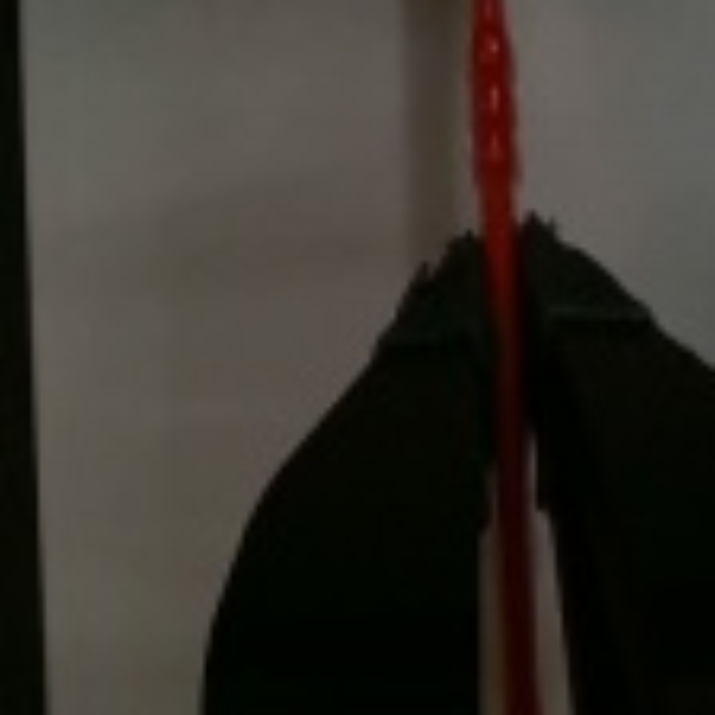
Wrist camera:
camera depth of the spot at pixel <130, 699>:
22 centimetres
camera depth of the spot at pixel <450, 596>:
8 centimetres
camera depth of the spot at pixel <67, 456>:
22 centimetres
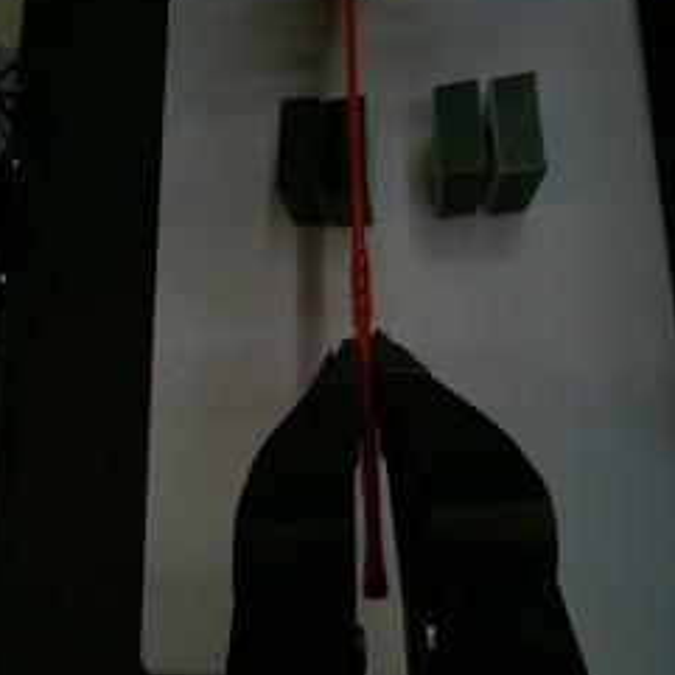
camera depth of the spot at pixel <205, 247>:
27 centimetres
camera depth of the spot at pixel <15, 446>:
26 centimetres
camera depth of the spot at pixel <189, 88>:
29 centimetres
